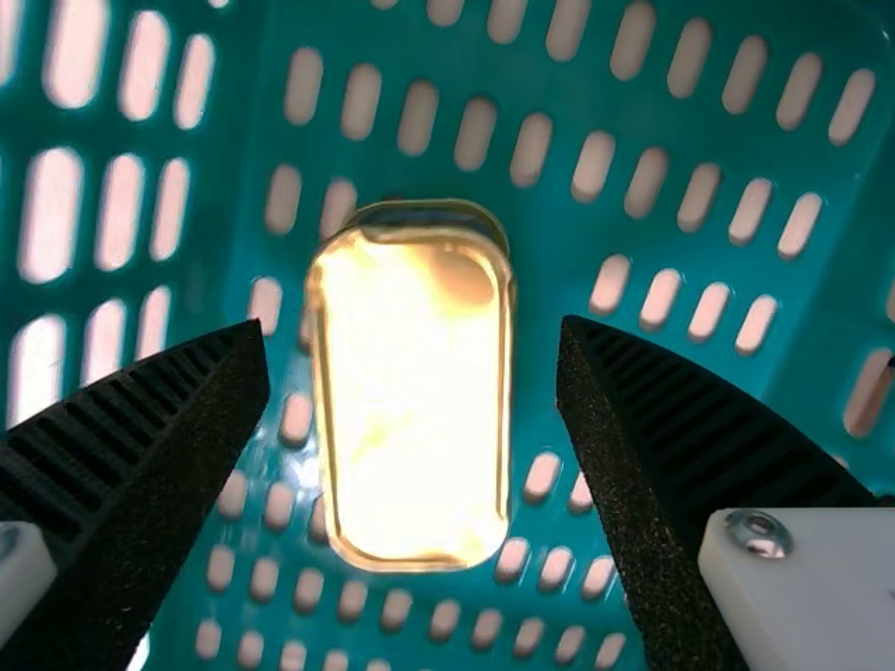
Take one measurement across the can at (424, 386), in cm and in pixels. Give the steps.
Real span ≈ 5.0 cm
Opposite edges: (313, 386), (511, 386)
Span in the image = 511 - 313 = 198 px
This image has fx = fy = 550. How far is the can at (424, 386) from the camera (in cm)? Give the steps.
Distance = focal length · real span / span in the image = 550 · 5.0 / 198 = 13.9 cm
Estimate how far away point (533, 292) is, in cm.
18.0
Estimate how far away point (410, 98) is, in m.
0.16
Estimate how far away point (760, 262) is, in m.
0.18
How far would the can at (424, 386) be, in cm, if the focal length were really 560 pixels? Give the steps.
Distance = focal length · real span / span in the image = 560 · 5.0 / 198 = 14.1 cm
